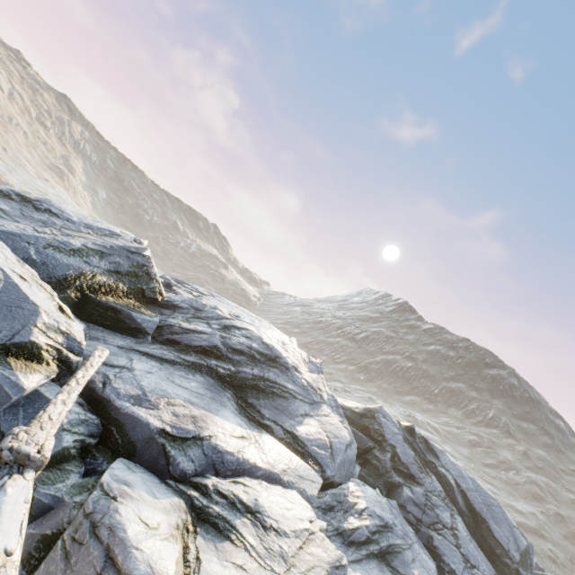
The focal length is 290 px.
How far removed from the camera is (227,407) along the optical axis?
502 inches

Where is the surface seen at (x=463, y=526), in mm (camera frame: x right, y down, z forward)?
(10443, 14182, 17094)

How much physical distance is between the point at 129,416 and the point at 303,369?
12335 millimetres

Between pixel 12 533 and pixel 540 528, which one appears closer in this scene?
pixel 12 533

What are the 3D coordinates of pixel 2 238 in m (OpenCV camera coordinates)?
(-9.69, -1.66, 9.77)

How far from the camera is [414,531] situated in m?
15.5

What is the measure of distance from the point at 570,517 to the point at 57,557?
75.9 m

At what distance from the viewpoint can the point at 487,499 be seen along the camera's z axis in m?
20.0

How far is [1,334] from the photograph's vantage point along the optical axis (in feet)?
22.9

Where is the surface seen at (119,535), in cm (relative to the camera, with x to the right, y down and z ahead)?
(-336, 499, 577)

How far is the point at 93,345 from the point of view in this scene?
37.3 feet

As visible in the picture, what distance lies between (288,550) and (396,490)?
13.6 metres

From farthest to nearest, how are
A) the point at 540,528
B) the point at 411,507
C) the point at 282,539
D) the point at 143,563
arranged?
the point at 540,528 → the point at 411,507 → the point at 282,539 → the point at 143,563

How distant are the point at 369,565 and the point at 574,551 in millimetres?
53639

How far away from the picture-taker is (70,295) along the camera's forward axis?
11.7 meters

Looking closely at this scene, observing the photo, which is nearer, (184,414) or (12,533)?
(12,533)

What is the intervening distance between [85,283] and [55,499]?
805 cm

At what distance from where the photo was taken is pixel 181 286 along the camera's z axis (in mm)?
21031

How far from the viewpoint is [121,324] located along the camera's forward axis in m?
13.1

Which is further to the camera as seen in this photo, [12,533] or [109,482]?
[109,482]

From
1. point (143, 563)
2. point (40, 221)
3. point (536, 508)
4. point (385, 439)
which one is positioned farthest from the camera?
point (536, 508)

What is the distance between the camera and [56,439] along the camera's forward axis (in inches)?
290

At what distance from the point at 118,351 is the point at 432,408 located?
82801 mm
